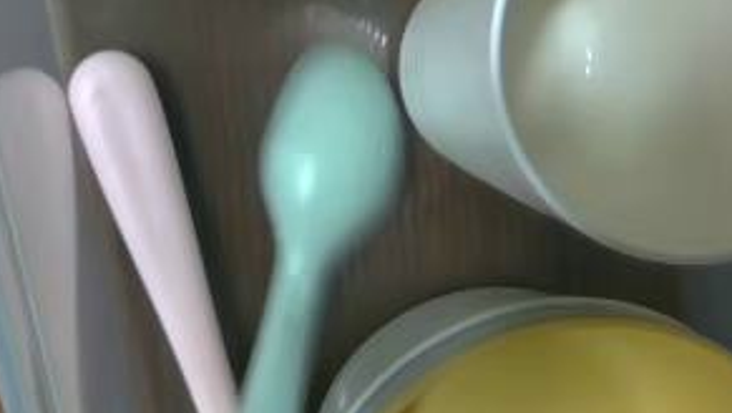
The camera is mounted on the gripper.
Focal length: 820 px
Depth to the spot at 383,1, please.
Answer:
That's 22 cm.
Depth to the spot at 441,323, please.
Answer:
That's 20 cm.
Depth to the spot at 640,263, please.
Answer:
That's 26 cm.
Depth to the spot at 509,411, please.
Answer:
That's 23 cm.
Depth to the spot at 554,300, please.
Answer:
That's 21 cm.
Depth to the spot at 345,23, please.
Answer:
That's 22 cm.
